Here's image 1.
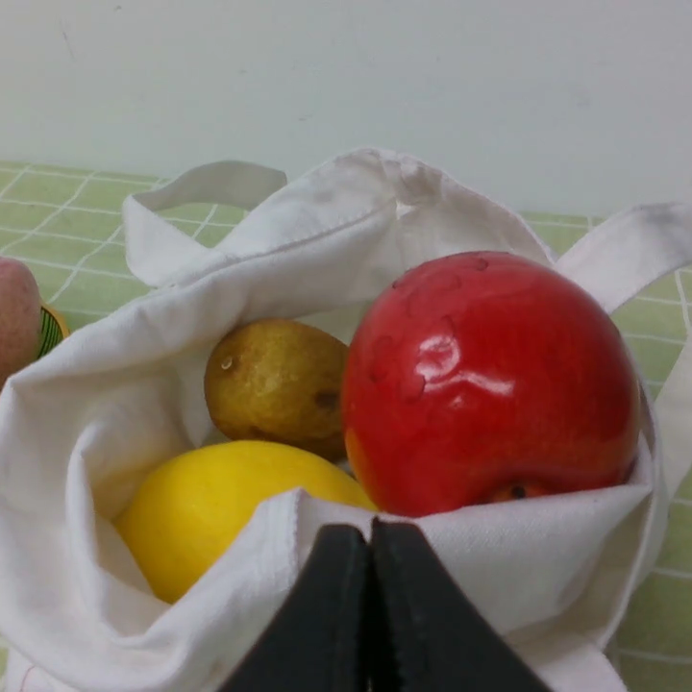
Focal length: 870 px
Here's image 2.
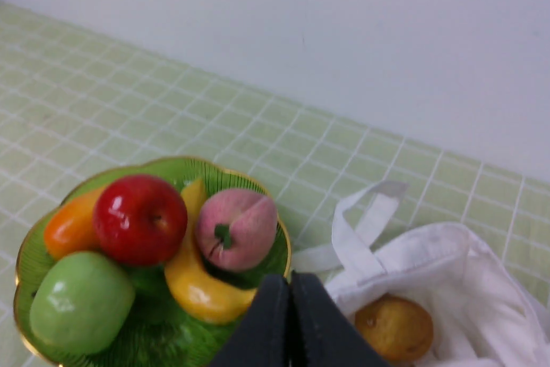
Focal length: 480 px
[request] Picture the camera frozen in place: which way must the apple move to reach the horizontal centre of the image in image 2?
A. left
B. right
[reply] B. right
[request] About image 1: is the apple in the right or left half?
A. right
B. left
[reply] A. right
